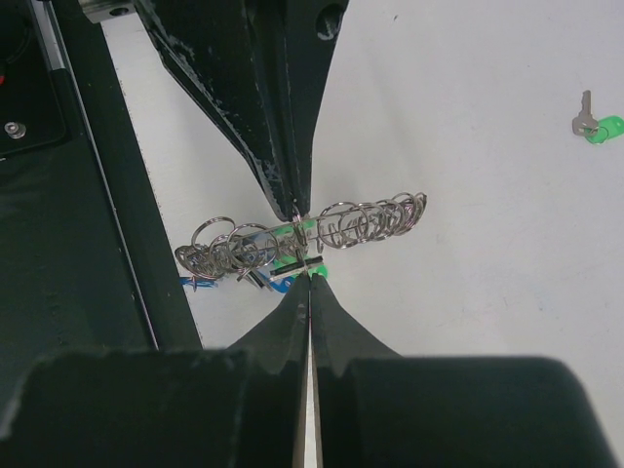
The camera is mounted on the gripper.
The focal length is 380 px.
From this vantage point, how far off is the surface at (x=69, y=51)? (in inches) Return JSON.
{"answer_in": 13.0}
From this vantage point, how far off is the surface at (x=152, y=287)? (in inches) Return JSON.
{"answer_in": 12.3}
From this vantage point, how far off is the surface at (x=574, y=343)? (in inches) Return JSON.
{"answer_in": 14.0}
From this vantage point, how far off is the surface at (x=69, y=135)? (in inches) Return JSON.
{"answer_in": 12.3}
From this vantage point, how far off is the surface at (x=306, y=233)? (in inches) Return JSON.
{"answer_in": 6.8}
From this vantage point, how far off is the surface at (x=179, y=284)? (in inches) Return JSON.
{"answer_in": 12.4}
